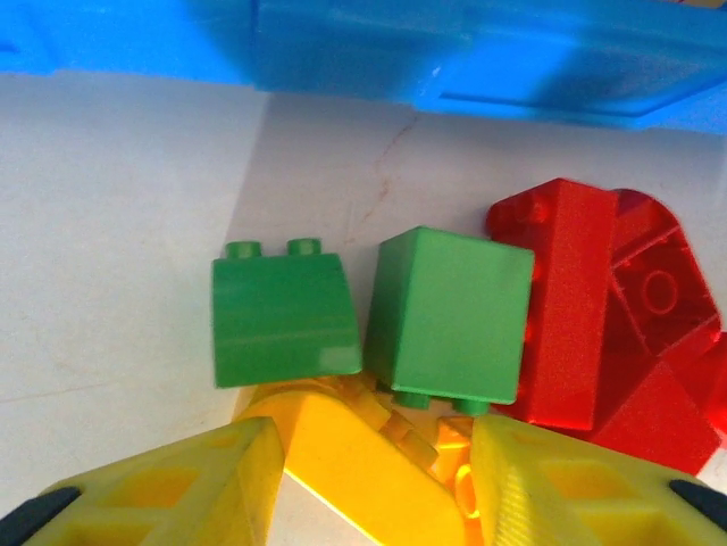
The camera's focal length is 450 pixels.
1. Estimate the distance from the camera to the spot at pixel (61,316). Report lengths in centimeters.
roughly 11.3cm
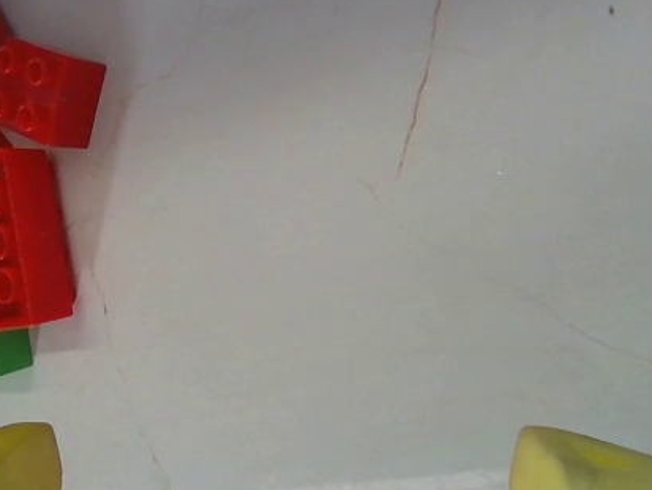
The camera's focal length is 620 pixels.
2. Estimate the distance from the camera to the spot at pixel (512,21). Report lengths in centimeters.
roughly 16.1cm
